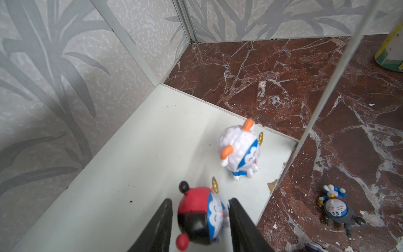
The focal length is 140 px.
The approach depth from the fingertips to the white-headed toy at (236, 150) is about one centimetre.
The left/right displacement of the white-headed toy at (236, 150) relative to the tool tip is two centimetres to the right.
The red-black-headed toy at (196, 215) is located two centimetres from the end effector's fingertips.
